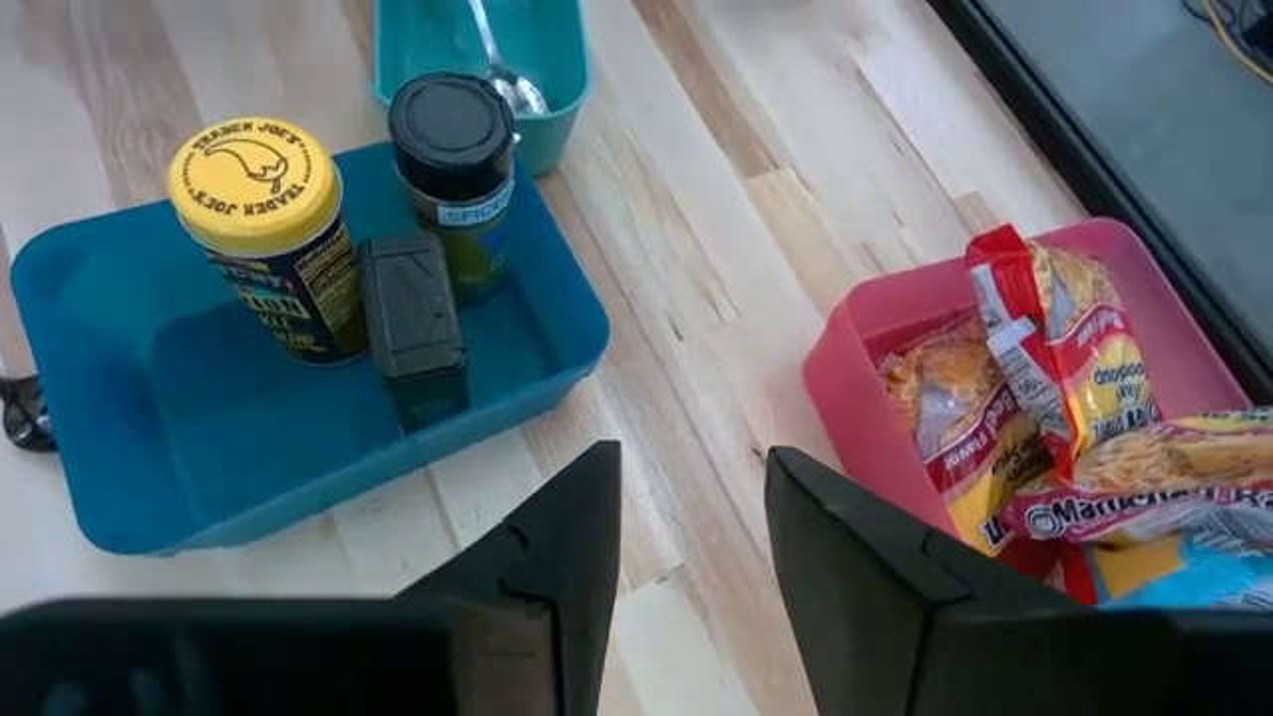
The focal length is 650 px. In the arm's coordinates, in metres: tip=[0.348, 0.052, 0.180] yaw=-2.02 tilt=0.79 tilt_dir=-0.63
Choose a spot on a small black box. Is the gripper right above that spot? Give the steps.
Small black box: pixel (414, 329)
Going straight down, the gripper lands at: (584, 578)
Offset right in the image ~ -0.070 m
Offset up in the image ~ 0.073 m
Image right, in the arm's axes = (cos(yaw), sin(yaw)) = (cos(-2.02), sin(-2.02)) = (-0.434, -0.901)
Image up, in the arm's axes = (-sin(yaw), cos(yaw)) = (0.901, -0.434)
Move = offset right * image right + offset up * image up = -0.070 * (-0.434, -0.901) + 0.073 * (0.901, -0.434) = (0.096, 0.031) m
Goal = tip + move = (0.348, 0.052) + (0.096, 0.031) = (0.444, 0.083) m
Distance to move = sqrt(0.096**2 + 0.031**2) = 0.101 m
Lined up (within 0.02 m)? 0.101 >= 0.02, so no
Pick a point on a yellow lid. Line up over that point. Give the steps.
Yellow lid: pixel (251, 229)
Going straight down, the gripper lands at: (584, 578)
Offset right in the image ~ -0.116 m
Offset up in the image ~ 0.089 m
Image right, in the arm's axes = (cos(yaw), sin(yaw)) = (cos(-2.02), sin(-2.02)) = (-0.434, -0.901)
Image up, in the arm's axes = (-sin(yaw), cos(yaw)) = (0.901, -0.434)
Move = offset right * image right + offset up * image up = -0.116 * (-0.434, -0.901) + 0.089 * (0.901, -0.434) = (0.131, 0.066) m
Goal = tip + move = (0.348, 0.052) + (0.131, 0.066) = (0.479, 0.118) m
Distance to move = sqrt(0.131**2 + 0.066**2) = 0.147 m
Lined up already (within 0.02 m)? 0.147 >= 0.02, so no
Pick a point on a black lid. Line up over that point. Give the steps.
Black lid: pixel (452, 168)
Going straight down, the gripper lands at: (584, 578)
Offset right in the image ~ -0.061 m
Offset up in the image ~ 0.127 m
Image right, in the arm's axes = (cos(yaw), sin(yaw)) = (cos(-2.02), sin(-2.02)) = (-0.434, -0.901)
Image up, in the arm's axes = (-sin(yaw), cos(yaw)) = (0.901, -0.434)
Move = offset right * image right + offset up * image up = -0.061 * (-0.434, -0.901) + 0.127 * (0.901, -0.434) = (0.141, 0.000) m
Goal = tip + move = (0.348, 0.052) + (0.141, 0.000) = (0.489, 0.052) m
Distance to move = sqrt(0.141**2 + 0.000**2) = 0.141 m
Lined up already (within 0.02 m)? 0.141 >= 0.02, so no
